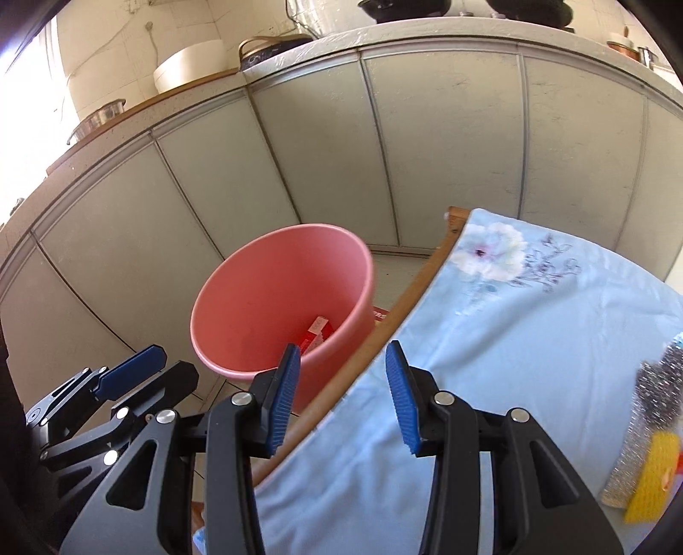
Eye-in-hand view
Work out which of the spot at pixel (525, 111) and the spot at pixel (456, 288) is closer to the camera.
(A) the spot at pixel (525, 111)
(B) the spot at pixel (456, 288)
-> B
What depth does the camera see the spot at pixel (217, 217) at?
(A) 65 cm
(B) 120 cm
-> A
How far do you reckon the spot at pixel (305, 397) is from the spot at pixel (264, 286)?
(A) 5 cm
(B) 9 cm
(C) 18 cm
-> C
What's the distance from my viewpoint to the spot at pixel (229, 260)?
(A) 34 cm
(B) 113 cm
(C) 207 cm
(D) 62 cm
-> A
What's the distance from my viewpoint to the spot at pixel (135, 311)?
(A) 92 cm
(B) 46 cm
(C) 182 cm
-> B
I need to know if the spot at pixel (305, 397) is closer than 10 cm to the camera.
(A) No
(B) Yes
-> A
